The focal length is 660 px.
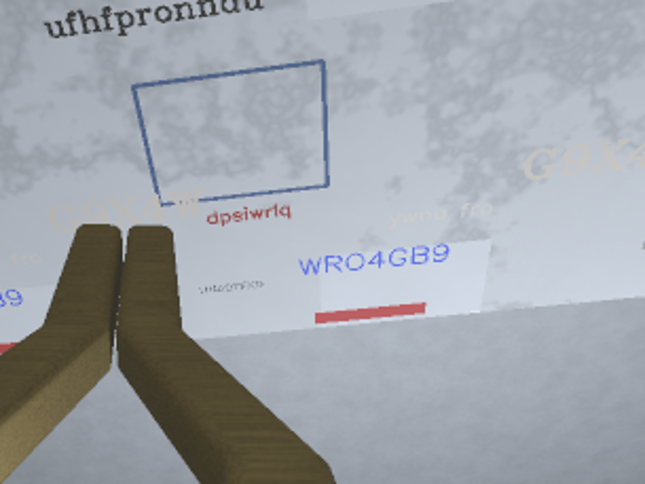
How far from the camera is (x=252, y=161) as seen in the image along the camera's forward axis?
1.175 ft

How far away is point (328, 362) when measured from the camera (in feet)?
5.271

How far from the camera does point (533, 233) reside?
42.5cm

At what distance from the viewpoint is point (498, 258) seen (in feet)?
1.427

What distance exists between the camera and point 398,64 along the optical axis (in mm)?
333

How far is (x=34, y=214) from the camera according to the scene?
358 millimetres

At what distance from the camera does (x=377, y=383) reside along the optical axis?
168.3 centimetres

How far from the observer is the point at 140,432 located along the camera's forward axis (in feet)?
5.588
